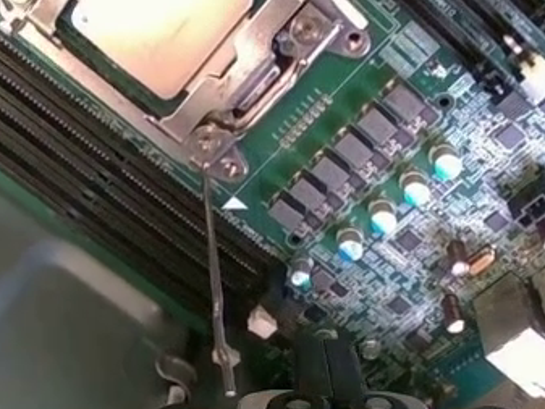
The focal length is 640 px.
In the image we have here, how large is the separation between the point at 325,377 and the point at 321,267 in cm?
8.9

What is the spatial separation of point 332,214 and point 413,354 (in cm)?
6.5

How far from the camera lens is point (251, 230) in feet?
0.701

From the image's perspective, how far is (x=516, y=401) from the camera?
0.206 meters

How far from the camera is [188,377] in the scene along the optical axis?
0.224 meters

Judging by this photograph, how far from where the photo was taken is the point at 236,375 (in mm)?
239

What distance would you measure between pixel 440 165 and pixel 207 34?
0.077 meters

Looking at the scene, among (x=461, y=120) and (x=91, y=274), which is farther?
(x=91, y=274)

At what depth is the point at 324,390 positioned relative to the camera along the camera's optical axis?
124 mm

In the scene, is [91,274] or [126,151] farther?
[91,274]

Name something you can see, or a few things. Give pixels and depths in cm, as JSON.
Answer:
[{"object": "cpu cover", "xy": [295, 26], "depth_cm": 17.2}, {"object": "green motherboard", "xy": [432, 59], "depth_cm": 17.8}]

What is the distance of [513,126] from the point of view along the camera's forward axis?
0.185 metres

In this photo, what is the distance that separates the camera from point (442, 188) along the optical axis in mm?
197

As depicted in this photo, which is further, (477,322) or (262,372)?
(262,372)

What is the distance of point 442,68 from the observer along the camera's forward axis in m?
0.179

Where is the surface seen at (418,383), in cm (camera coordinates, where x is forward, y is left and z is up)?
(23.5, -5.3, -6.5)

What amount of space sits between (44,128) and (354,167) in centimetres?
9.9

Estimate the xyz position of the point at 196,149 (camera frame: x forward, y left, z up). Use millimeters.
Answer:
(194, 23, 17)
